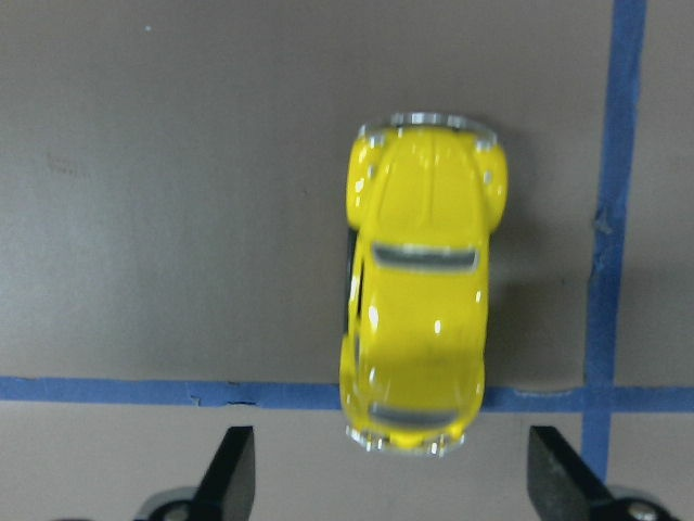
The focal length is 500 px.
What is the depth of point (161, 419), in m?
0.188
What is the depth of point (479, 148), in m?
0.141
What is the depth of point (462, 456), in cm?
18.6
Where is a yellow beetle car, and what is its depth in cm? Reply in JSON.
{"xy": [427, 185], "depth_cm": 13.8}
